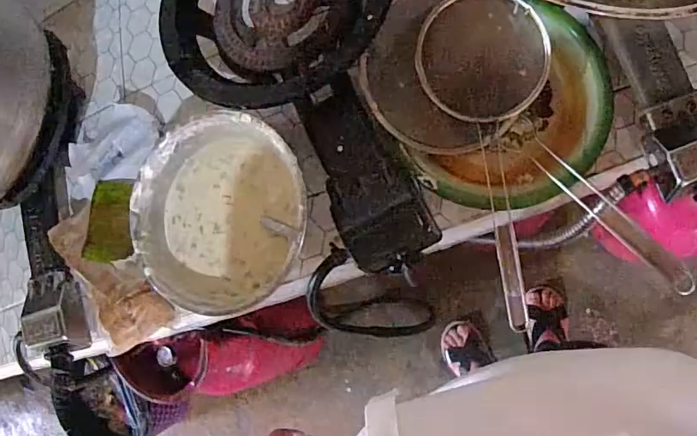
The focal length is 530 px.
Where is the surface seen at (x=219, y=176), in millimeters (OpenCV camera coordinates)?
(-167, -49, 657)

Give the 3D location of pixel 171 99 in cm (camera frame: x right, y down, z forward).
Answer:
(-27.5, -16.9, 75.5)

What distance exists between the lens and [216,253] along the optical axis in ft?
2.14

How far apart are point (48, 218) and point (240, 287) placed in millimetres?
340

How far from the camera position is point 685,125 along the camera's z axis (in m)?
0.51

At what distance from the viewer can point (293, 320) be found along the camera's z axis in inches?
40.12

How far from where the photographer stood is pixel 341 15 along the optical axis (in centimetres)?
64.0

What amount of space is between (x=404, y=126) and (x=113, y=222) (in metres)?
0.44

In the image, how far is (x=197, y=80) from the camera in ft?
2.08

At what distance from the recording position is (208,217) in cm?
65.7

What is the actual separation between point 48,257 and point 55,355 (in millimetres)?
143

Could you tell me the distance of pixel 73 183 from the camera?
0.77m

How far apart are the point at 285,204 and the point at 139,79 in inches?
13.85

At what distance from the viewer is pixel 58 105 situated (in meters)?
0.69

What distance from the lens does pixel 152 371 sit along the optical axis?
38.61 inches

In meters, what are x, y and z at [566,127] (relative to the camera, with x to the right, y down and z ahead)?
(0.271, -0.112, 0.610)
